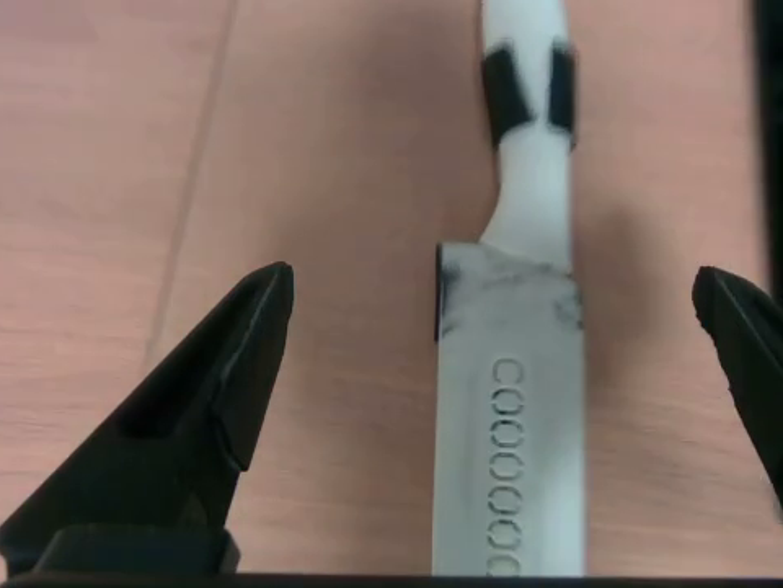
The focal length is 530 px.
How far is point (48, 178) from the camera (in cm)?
20.6
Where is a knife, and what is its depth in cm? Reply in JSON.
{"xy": [509, 435], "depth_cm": 17.2}
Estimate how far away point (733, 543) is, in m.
0.178
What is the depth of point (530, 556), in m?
0.162
